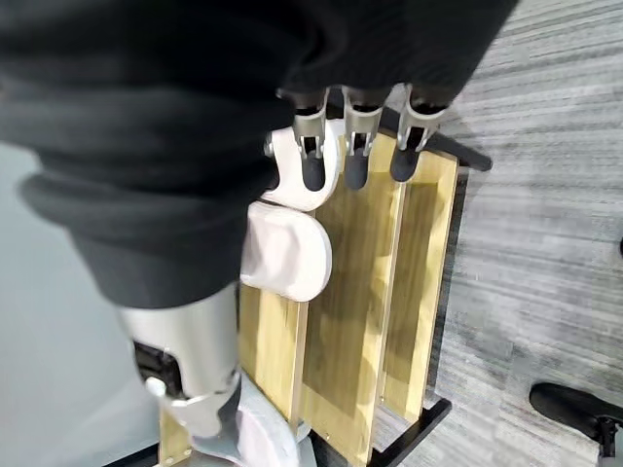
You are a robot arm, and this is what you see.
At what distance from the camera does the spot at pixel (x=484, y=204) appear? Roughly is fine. 0.61 metres or so.
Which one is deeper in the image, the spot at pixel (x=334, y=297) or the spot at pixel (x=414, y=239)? The spot at pixel (x=414, y=239), by depth.
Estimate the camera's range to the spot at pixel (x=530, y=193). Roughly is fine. Its depth is about 0.55 metres.
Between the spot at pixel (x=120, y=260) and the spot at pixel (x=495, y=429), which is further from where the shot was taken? The spot at pixel (x=495, y=429) is more distant.
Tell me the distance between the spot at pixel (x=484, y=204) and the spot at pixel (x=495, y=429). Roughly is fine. Somewhere around 0.45 metres.
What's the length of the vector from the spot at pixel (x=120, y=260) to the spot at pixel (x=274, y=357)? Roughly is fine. About 0.37 metres, straight-line.
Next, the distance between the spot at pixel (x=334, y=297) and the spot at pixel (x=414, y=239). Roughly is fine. Roughly 0.22 metres.
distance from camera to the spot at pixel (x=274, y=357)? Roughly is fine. 0.39 metres, roughly.
